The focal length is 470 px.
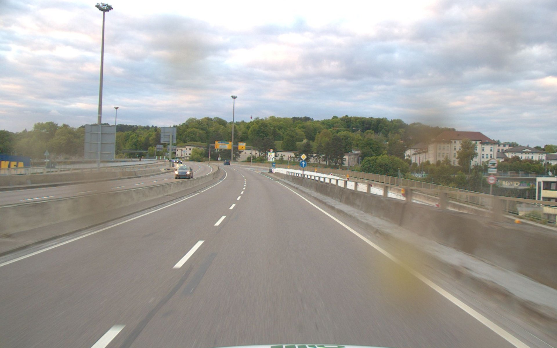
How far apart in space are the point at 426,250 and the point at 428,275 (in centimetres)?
138

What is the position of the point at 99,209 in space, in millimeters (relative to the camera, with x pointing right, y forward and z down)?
(-5931, 15144, 1187)

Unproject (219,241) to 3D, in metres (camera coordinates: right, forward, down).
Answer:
(-1.39, 10.27, 1.47)

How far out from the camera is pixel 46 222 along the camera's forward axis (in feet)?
37.8

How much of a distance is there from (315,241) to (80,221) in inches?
259

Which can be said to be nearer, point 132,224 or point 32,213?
point 32,213

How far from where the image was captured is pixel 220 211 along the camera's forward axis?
58.9ft

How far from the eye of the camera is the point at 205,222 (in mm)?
13970

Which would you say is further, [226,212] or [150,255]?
[226,212]

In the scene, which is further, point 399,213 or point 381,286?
point 399,213

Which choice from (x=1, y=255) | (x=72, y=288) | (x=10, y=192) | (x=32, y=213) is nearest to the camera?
(x=72, y=288)

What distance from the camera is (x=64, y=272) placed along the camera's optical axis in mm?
7103

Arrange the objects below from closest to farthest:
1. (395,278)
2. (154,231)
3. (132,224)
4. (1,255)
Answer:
(395,278) < (1,255) < (154,231) < (132,224)

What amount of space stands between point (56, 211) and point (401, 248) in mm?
8681

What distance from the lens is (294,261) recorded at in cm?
807

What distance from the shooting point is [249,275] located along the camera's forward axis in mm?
7012

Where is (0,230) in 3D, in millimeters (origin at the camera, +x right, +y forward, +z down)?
(-5759, 9556, 1165)

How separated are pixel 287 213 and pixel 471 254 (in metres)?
10.0

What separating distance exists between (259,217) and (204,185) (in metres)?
24.7

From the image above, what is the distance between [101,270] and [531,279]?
20.0 ft

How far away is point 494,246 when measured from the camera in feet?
24.0

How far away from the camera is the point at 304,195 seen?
2877cm

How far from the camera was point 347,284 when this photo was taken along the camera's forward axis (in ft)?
21.2
